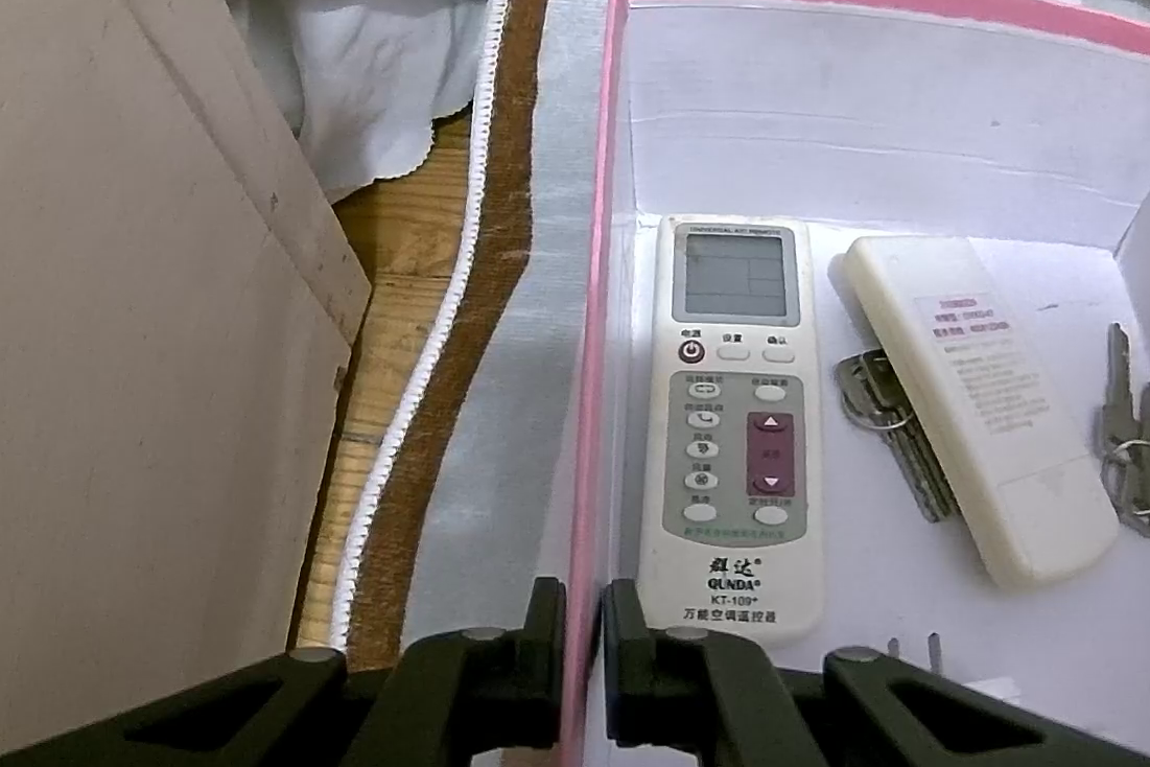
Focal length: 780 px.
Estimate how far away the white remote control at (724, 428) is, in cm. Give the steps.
Actual size: about 5.0 cm
Edges: (648, 424), (820, 434)
Apparent size = sqrt((820 - 648)^2 + (434 - 424)^2) = 172 px
Distance = focal length * actual size / apparent size = 780 * 5.0 / 172 = 22.7 cm
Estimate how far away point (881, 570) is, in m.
0.214
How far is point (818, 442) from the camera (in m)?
0.218
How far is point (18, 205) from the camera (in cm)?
11.0
